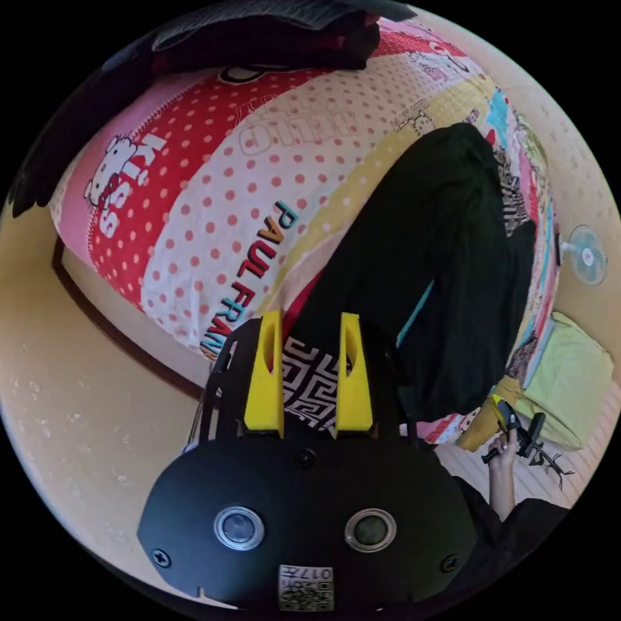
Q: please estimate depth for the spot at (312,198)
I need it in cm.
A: ~13.0 cm
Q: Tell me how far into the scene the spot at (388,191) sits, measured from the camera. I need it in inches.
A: ~5.4 in
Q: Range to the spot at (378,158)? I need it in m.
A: ~0.131 m
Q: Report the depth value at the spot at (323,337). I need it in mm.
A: ~167 mm
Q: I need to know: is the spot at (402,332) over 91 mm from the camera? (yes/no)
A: yes
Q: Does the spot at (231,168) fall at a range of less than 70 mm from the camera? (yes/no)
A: no
